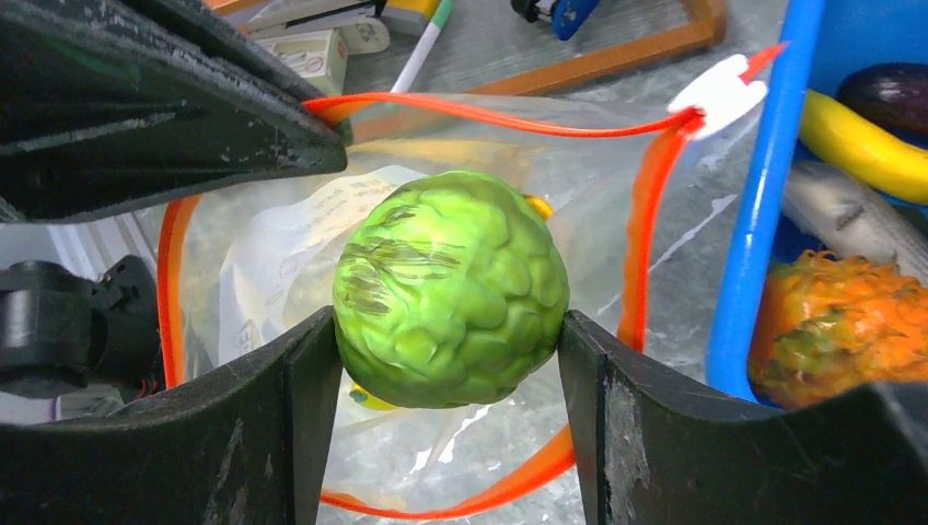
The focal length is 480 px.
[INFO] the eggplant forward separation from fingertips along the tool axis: 211 mm.
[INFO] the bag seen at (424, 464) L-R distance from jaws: Left: 32 mm.
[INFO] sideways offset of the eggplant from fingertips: Right: 284 mm.
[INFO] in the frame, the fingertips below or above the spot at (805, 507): Above.
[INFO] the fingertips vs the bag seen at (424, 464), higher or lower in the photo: Higher.
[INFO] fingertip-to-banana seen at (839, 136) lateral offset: Right: 260 mm.
